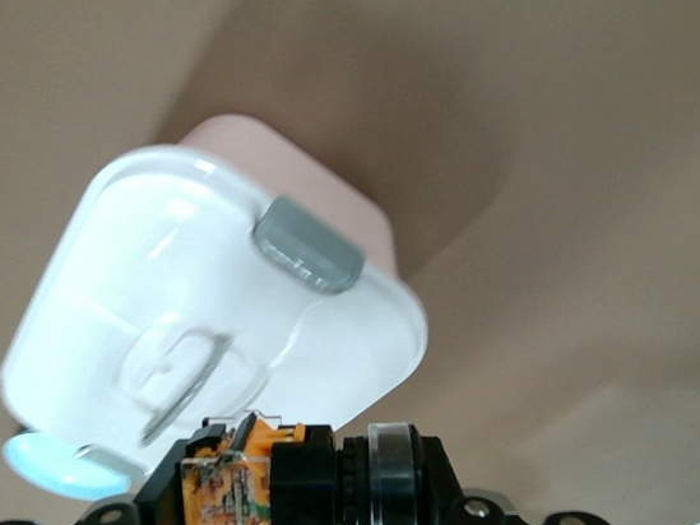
Prompt: What's nearer the camera in this picture, the switch near (x=263, y=493) or the spot at (x=225, y=399)?
Response: the switch near (x=263, y=493)

Prompt: What's nearer the camera in this picture, the spot at (x=161, y=520) or the spot at (x=263, y=98)?
Response: the spot at (x=161, y=520)

Prompt: What's nearer the camera in this picture, the spot at (x=531, y=398) or the spot at (x=556, y=54)?
Response: the spot at (x=556, y=54)

Prompt: What's nearer the camera in this picture, the spot at (x=503, y=365) or the spot at (x=607, y=245)?
Response: the spot at (x=607, y=245)

Prompt: The spot at (x=607, y=245) is how far from the switch near (x=263, y=493) in centimetres? No need to be exact. Don't use digits.
Response: forty-one centimetres

Prompt: how far is it the spot at (x=503, y=365) to the spot at (x=531, y=398)
Answer in centimetres. No need to be exact. Don't use digits.
Response: seven centimetres

